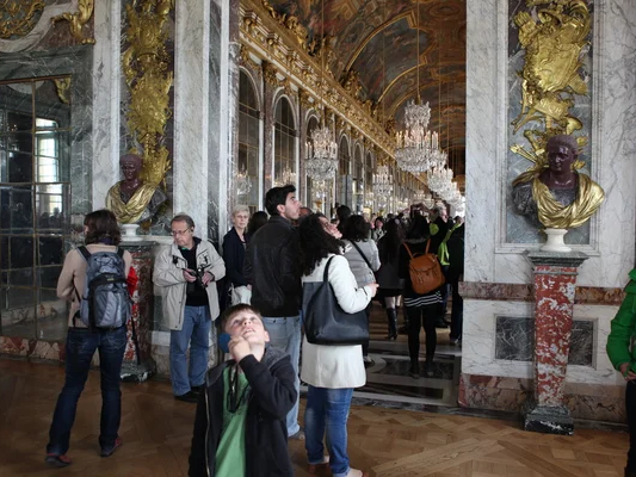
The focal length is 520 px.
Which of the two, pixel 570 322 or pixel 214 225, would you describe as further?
pixel 214 225

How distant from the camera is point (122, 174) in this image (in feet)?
19.1

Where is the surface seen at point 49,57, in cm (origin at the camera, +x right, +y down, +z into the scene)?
(-307, -207, 599)

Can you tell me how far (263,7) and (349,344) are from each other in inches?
312

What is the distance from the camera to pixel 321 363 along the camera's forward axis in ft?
9.93

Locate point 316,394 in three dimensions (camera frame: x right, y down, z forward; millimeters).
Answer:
(-7, 953, 3167)

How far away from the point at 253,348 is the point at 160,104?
172 inches

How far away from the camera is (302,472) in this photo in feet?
11.1

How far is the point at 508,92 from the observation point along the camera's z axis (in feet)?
14.9

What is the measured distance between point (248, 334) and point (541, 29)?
3987mm

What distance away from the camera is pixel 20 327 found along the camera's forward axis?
6383 millimetres

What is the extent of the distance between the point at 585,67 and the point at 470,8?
1.12m

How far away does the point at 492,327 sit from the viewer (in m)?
4.56

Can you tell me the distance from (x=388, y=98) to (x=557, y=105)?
659 inches

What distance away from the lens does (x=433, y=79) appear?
20.1 metres

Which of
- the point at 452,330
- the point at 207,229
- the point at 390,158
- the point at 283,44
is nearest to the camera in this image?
the point at 207,229

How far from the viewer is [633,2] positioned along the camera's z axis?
13.9 ft

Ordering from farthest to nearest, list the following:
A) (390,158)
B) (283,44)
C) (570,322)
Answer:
(390,158) → (283,44) → (570,322)

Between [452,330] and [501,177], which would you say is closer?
[501,177]

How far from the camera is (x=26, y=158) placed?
635 centimetres

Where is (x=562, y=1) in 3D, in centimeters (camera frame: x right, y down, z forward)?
(209, -202, 436)

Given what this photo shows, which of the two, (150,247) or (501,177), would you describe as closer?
(501,177)

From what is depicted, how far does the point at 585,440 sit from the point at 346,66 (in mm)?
12603
